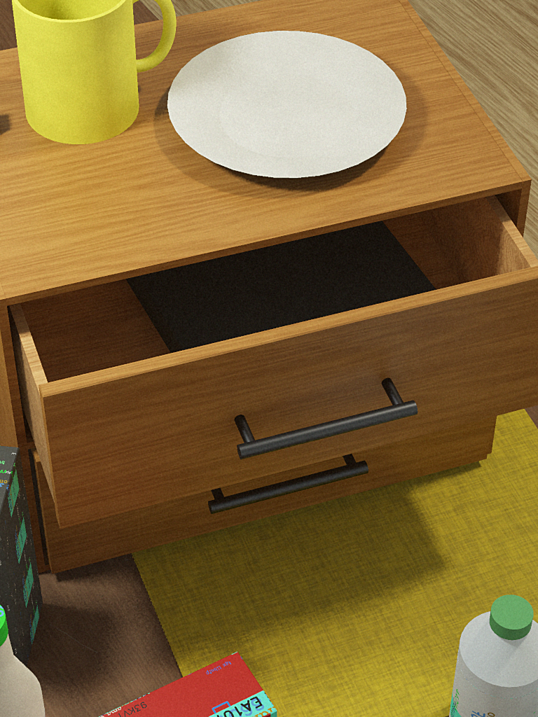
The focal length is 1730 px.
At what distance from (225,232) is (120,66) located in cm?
15.4

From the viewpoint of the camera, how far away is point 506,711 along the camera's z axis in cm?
125.0

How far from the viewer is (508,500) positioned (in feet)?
4.85

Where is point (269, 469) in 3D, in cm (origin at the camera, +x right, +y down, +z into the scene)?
(0.0, 8.2, 128.1)

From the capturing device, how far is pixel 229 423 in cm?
123.0

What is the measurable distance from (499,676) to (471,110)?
437mm

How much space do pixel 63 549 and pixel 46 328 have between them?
0.585 feet

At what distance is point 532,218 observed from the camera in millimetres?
2936

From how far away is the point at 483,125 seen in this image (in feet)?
4.38

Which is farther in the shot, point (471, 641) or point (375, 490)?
point (375, 490)

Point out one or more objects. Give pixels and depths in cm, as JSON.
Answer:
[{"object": "plate", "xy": [286, 103], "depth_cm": 134.7}]

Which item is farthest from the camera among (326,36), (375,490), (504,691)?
(375,490)

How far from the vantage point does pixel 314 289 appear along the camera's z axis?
1.38 meters

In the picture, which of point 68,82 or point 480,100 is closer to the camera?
point 68,82

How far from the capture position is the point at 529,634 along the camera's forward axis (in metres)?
1.23

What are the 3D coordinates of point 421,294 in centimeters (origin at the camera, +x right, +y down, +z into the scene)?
(10.7, -4.5, 121.7)

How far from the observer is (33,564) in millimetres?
1352

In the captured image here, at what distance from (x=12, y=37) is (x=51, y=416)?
2.917 feet
